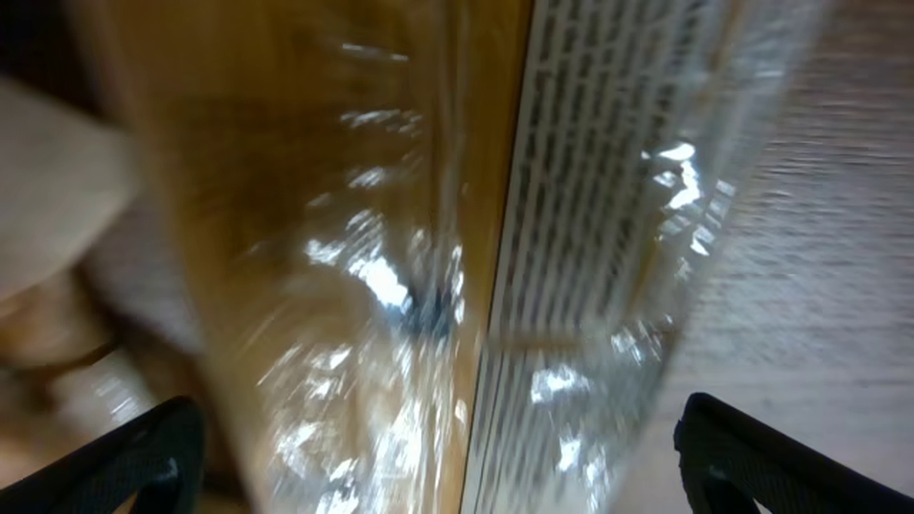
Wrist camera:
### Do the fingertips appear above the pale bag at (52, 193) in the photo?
No.

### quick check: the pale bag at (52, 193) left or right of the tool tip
In this image, the pale bag at (52, 193) sits on the gripper's left.

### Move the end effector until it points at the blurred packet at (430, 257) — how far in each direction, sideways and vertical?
The in-plane displacement between the gripper axis and the blurred packet at (430, 257) amounts to 0.5 centimeters to the left and 3.0 centimeters up.

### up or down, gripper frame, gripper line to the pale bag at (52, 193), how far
The up/down offset of the pale bag at (52, 193) from the tool axis, in the end effector's frame, is 4.5 centimeters up.

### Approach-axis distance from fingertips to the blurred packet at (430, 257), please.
The along-axis distance from the fingertips to the blurred packet at (430, 257) works out to 1.6 centimeters.

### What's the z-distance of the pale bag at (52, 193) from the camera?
The z-distance from the camera to the pale bag at (52, 193) is 8.7 centimeters.

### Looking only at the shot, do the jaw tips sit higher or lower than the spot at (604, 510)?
In the shot, the jaw tips appear higher than the spot at (604, 510).

